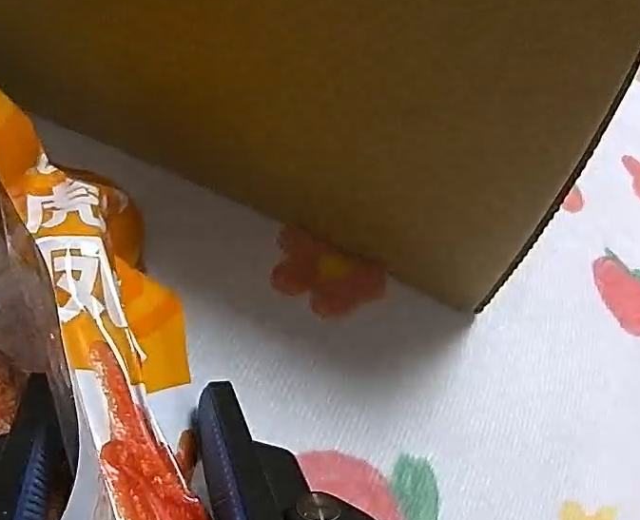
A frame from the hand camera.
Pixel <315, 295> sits 0.170m from the camera.
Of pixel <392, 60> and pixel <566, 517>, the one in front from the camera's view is pixel <392, 60>.
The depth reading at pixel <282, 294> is 0.168m.
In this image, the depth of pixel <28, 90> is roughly 0.181m.
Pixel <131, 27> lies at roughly 0.142m from the camera.
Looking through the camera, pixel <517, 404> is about 0.163m away.
